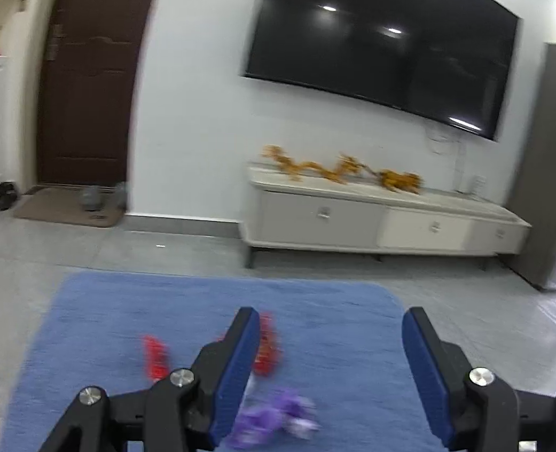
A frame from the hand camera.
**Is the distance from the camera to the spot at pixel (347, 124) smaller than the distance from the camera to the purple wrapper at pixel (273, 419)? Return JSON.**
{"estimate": false}

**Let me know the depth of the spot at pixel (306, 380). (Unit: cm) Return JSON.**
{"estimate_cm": 37.5}

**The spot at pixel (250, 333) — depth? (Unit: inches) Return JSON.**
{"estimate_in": 4.2}

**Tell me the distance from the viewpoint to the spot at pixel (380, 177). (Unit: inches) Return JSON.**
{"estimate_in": 65.9}

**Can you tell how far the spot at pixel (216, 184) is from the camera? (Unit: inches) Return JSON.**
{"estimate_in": 63.9}

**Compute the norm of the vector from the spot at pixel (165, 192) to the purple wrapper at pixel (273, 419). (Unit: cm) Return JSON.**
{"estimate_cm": 148.1}

